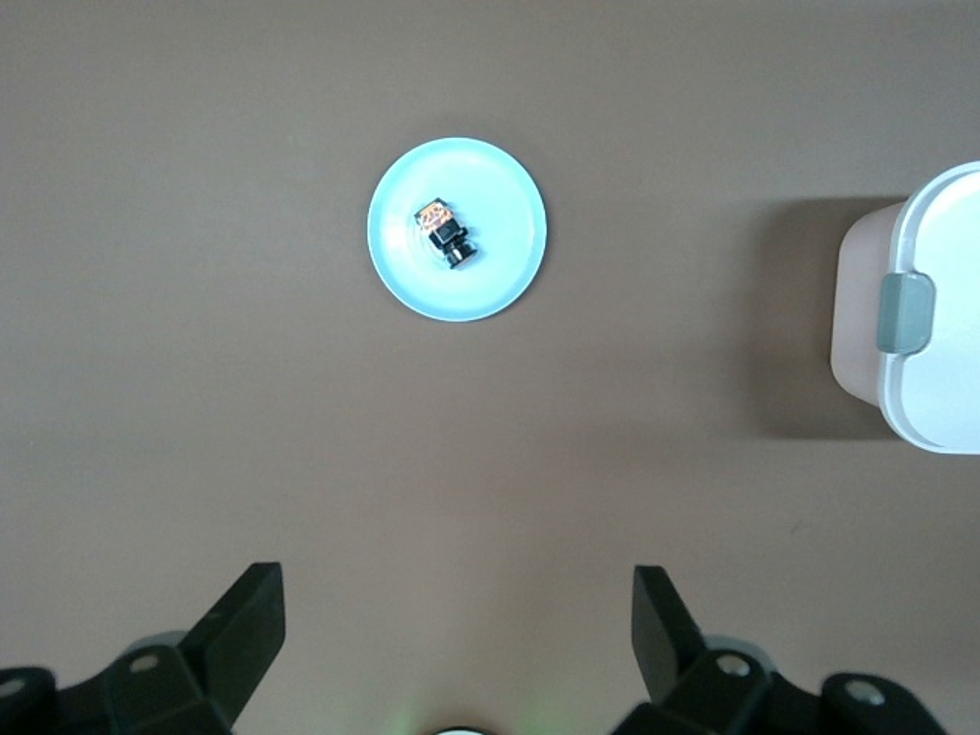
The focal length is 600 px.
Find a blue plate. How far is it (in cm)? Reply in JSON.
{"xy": [487, 190], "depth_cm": 61.3}
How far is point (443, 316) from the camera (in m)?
0.63
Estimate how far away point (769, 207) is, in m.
0.62
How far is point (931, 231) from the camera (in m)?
0.47
